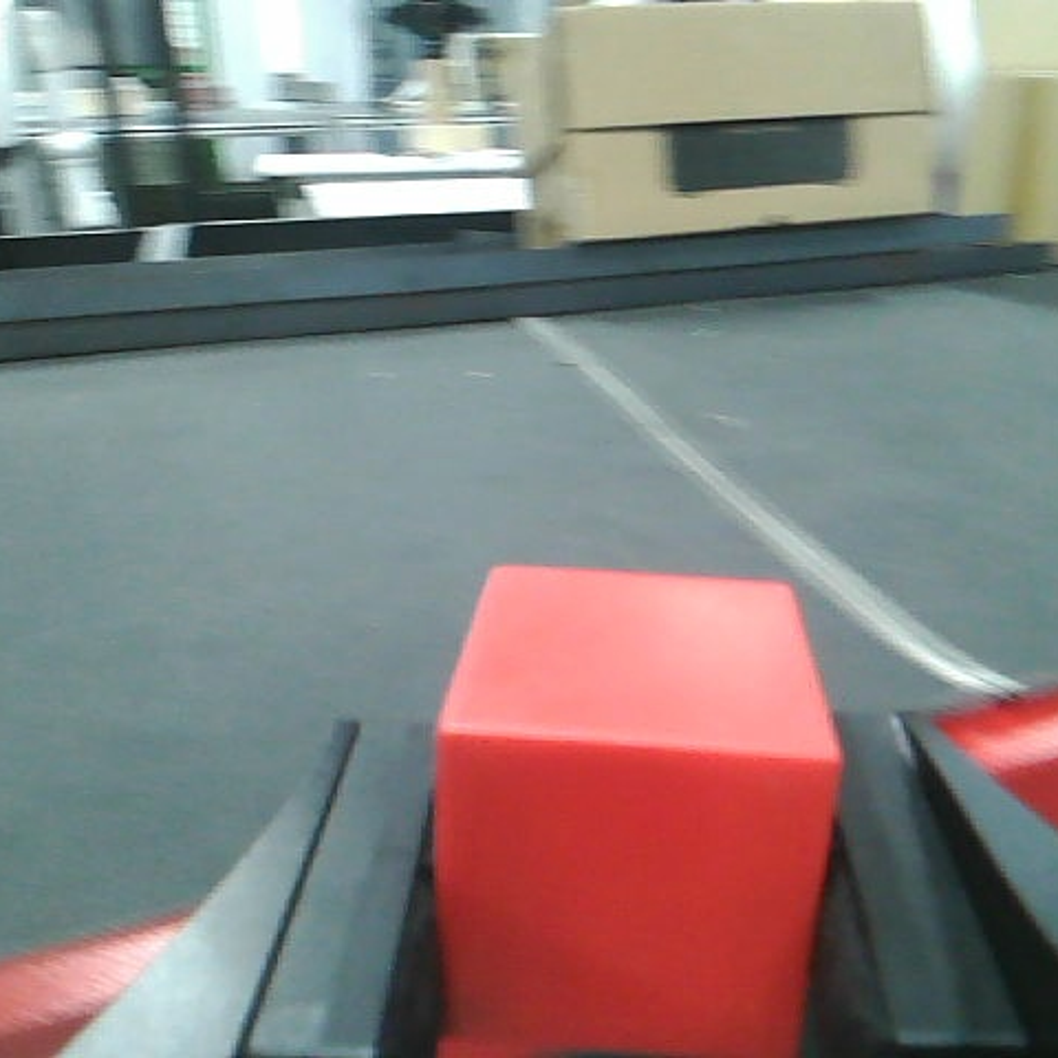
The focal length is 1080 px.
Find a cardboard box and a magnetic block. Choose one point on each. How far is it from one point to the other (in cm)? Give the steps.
Cardboard box: at (684, 137), depth ≈ 140.4 cm
Magnetic block: at (640, 761), depth ≈ 8.8 cm
Offset in the image plane ≈ 48.3 cm
Depth offset = 140.4 − 8.8 = 131.6 cm
Total distance = √(offset in the image plane² + depth offset²) = √(48.3² + 131.6²) = 140.2 cm
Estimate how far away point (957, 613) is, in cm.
66.4
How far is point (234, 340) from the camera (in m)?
1.293
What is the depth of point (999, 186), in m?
1.634
